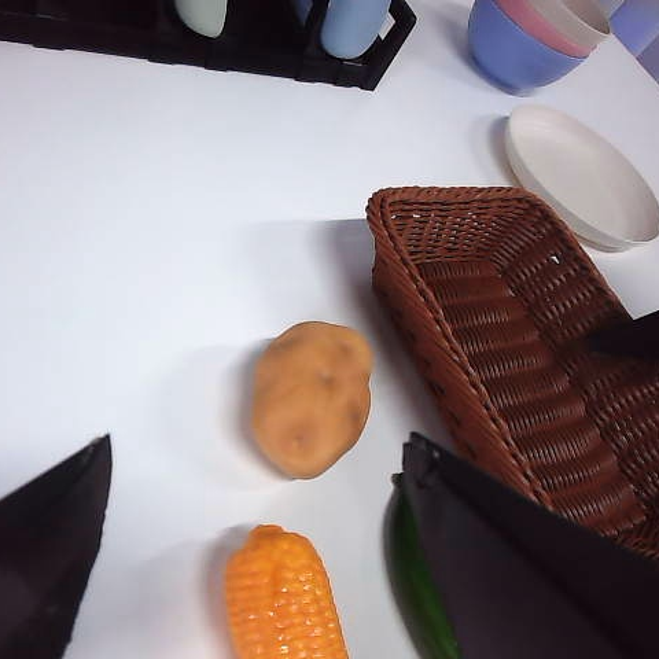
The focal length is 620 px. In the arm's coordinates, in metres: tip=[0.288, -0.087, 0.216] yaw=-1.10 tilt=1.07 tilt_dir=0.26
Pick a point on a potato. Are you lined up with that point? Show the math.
Potato: pixel (310, 405)
Going straight down, the gripper lands at: (102, 647)
Offset right in the image ~ 0.079 m
Offset up in the image ~ 0.107 m
Image right, in the arm's axes = (cos(yaw), sin(yaw)) = (cos(-1.10), sin(-1.10)) = (0.454, -0.891)
Image up, in the arm's axes = (-sin(yaw), cos(yaw)) = (0.891, 0.454)
Move = offset right * image right + offset up * image up = 0.079 * (0.454, -0.891) + 0.107 * (0.891, 0.454) = (0.131, -0.022) m
Target = tip + move = (0.288, -0.087) + (0.131, -0.022) = (0.419, -0.109) m
Distance to move = sqrt(0.131**2 + (-0.022)**2) = 0.133 m
Lined up (within 0.02 m)? 0.133 >= 0.02, so no
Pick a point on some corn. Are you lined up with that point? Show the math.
Corn: pixel (278, 589)
Going straight down, the gripper lands at: (102, 647)
Offset right in the image ~ 0.060 m
Offset up in the image ~ 0.016 m
Image right, in the arm's axes = (cos(yaw), sin(yaw)) = (cos(-1.10), sin(-1.10)) = (0.454, -0.891)
Image up, in the arm's axes = (-sin(yaw), cos(yaw)) = (0.891, 0.454)
Move = offset right * image right + offset up * image up = 0.060 * (0.454, -0.891) + 0.016 * (0.891, 0.454) = (0.041, -0.046) m
Target = tip + move = (0.288, -0.087) + (0.041, -0.046) = (0.329, -0.133) m
Distance to move = sqrt(0.041**2 + (-0.046)**2) = 0.062 m
Lined up (within 0.02 m)? 0.062 >= 0.02, so no
